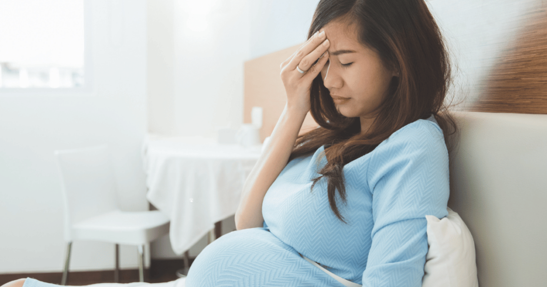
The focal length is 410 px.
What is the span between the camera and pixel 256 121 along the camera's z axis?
2.73m

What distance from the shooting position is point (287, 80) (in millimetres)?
1190

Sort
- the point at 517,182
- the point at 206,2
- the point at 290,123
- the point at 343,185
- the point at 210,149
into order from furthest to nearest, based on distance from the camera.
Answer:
the point at 206,2
the point at 210,149
the point at 290,123
the point at 343,185
the point at 517,182

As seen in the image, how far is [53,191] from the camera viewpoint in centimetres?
262

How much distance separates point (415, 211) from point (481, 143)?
190 millimetres

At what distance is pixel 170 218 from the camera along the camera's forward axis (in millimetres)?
2179

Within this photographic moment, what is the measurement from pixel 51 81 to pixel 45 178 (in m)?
0.73

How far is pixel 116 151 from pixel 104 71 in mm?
515

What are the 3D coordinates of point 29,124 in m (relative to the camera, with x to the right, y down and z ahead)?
(-1.52, -0.12, 2.56)

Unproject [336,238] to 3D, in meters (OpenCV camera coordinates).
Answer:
(0.13, 0.20, 0.86)

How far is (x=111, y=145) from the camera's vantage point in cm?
265

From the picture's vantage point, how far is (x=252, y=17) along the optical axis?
3.28 metres

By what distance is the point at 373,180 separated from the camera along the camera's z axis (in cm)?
84

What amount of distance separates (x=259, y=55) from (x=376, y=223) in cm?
238

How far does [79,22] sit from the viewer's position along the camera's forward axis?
112 inches

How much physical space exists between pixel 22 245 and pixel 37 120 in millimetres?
801

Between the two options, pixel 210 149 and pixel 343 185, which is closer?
pixel 343 185

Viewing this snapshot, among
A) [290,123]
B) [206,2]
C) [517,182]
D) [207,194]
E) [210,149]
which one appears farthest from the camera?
[206,2]

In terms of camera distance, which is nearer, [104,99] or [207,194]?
[207,194]

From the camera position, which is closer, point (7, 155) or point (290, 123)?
point (290, 123)

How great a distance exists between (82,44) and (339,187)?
8.66 feet

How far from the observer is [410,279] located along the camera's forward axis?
2.36 ft

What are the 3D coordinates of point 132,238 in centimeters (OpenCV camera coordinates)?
(-73, 49, 214)
